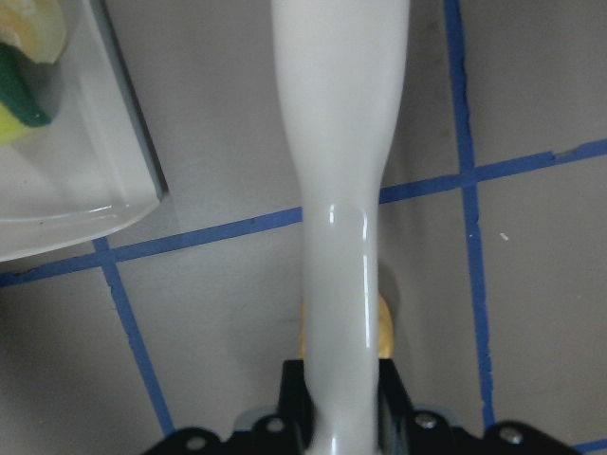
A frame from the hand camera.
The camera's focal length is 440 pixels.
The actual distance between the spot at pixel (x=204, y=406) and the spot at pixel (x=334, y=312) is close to 24 cm.
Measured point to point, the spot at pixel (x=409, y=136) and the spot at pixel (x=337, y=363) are 18 cm apart.
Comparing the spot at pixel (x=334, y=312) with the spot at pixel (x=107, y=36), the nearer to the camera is the spot at pixel (x=334, y=312).
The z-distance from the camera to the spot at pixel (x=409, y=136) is 27 cm.
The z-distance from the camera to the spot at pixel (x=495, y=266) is 30 cm.
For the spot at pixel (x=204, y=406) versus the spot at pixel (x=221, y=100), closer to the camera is the spot at pixel (x=221, y=100).
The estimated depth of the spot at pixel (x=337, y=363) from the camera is 13 cm.
